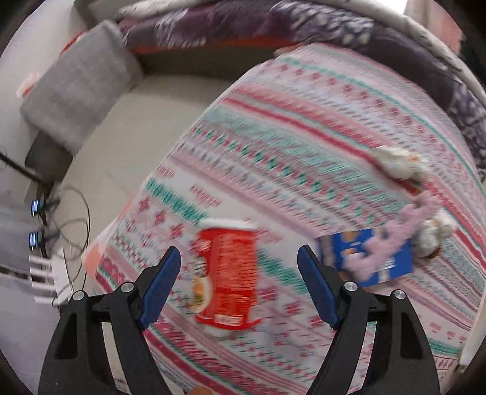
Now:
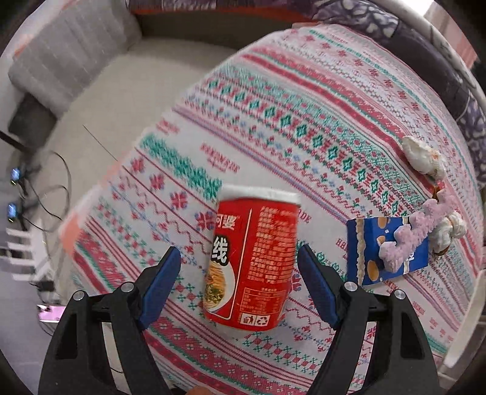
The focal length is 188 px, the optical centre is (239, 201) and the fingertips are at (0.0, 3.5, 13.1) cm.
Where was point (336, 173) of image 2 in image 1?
[304, 197]
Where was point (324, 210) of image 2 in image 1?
[292, 231]
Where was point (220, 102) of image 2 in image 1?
[205, 147]
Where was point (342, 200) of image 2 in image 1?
[310, 220]
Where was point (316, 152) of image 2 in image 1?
[287, 180]
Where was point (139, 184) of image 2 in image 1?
[146, 219]
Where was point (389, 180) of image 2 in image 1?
[363, 194]
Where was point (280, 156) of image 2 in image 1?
[252, 189]
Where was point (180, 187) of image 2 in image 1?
[178, 220]
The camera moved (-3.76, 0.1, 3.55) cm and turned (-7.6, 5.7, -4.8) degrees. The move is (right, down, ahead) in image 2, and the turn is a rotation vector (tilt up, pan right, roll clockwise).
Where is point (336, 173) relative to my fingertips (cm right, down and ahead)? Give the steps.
Match in image 1: (304, 197)
Lens distortion: too large to triangulate
Depth ≈ 15.1 cm
Right of the camera ≈ 8.7 cm
Down from the camera ≈ -2.5 cm
Offset = (right, down, depth) − fingertips = (8.7, -2.5, 15.1) − (0.0, 3.5, 13.1) = (8.7, -6.0, 2.0) cm
Would the fingertips close on that exact spot? no
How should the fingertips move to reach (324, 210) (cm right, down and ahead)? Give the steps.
Match in image 1: (292, 231)
Lens distortion: small
Corrected for the turn = (292, 231) rotated by (7.6, -5.7, 4.8) degrees = (270, 209)
Parallax in x = 270 − 324 = -54 px
Pixels from centre = 270 − 239 = 31 px
Depth = (focal length × move right − pixels from centre × move ahead) / parallax = (188 × (-3.76) − 31 × 3.55) / (-54) = (-706.88 − 110.05) / (-54) = -816.93 / (-54) = 15.1 cm
Right of the camera ≈ 7.4 cm
Down from the camera ≈ 0.8 cm
Offset = (right, down, depth) − fingertips = (7.4, 0.8, 15.1) − (0.0, 3.5, 13.1) = (7.4, -2.7, 2.0) cm
Would the fingertips close on that exact spot? no
